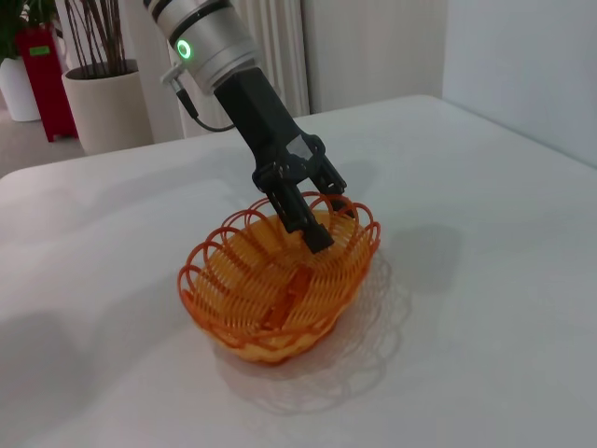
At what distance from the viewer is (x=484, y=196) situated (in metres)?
0.525

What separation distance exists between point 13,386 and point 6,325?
0.235 ft

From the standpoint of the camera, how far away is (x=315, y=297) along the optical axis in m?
0.389

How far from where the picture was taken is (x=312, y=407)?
0.318 m

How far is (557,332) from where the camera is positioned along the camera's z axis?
355 mm

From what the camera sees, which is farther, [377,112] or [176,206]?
[377,112]

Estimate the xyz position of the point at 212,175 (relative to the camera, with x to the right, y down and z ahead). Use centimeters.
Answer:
(-10.2, -5.6, 62.5)

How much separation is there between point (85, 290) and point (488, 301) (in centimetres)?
30.0

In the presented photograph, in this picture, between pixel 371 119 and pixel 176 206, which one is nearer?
pixel 176 206

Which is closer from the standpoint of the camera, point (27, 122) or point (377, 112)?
point (377, 112)

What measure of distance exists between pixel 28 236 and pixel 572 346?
0.462 metres

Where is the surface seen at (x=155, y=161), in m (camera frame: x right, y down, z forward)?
(-0.177, -0.075, 0.674)

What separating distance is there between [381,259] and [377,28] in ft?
3.343

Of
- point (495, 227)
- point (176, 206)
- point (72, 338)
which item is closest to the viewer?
point (72, 338)

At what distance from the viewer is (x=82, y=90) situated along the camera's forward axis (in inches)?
77.79

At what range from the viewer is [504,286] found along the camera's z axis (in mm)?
402

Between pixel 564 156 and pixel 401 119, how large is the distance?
0.707ft

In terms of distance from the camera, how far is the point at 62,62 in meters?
2.453

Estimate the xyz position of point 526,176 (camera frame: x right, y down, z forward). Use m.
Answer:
(0.217, -0.047, 0.555)

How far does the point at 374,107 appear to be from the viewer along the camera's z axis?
2.593 ft

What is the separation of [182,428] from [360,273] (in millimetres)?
148

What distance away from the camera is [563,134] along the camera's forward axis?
60.0 centimetres

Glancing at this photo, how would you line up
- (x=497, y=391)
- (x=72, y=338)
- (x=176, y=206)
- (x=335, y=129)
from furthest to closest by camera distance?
1. (x=335, y=129)
2. (x=176, y=206)
3. (x=72, y=338)
4. (x=497, y=391)
